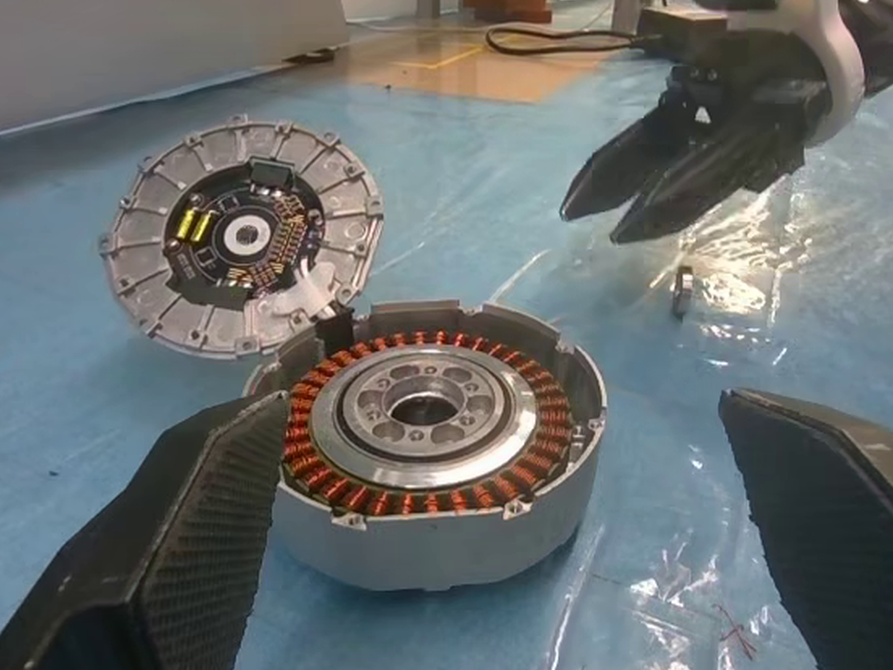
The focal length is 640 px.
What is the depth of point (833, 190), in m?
0.39
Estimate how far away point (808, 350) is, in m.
0.24
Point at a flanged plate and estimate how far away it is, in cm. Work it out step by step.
Pixel: (245, 237)
Edges: (123, 304), (363, 165)
Size in the image = √((363 - 123)² + (304 - 165)²) = 277 px
Real size ≈ 9.1 cm
Depth = focal length · real size / size in the image = 640 · 9.1 / 277 = 21.0 cm
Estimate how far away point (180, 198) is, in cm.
21.8
